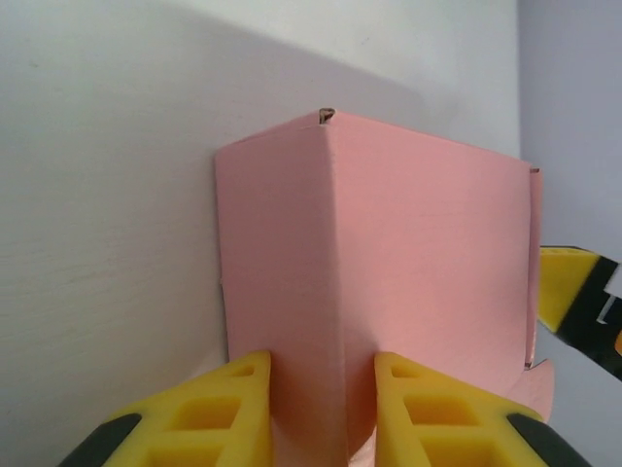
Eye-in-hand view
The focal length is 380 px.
delta depth pixel (467, 248) vs pixel (521, 409)?
1: 0.033m
2: 0.072m
Answer: 2
Depth estimate for pixel (358, 319), please.
1: 0.084m
2: 0.150m
Answer: 1
What's the distance to the box located at (408, 254) from the camera position?
1: 0.145m
2: 0.104m
Answer: 2
Depth of pixel (437, 121) from the viewer?
1: 0.658m
2: 0.429m
3: 0.279m
Answer: 3
For pixel (444, 423) and pixel (544, 258), whose distance to the camera is larger?
1: pixel (544, 258)
2: pixel (444, 423)
Answer: 1
From this vantage point, how far off is pixel (296, 54)?
1: 0.212m
2: 0.325m
3: 0.091m
4: 0.139m
Answer: 4
